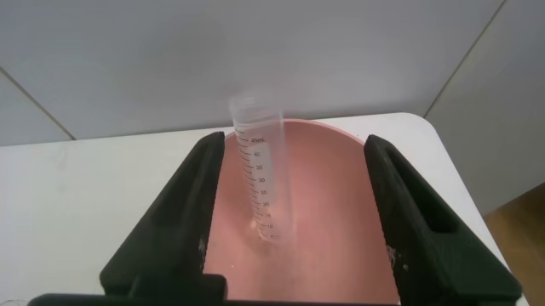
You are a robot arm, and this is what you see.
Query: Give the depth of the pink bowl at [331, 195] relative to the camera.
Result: Approx. 8.6 inches.
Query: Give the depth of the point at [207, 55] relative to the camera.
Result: Approx. 8.8 inches.
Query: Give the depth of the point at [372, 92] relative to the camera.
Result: Approx. 11.2 inches.
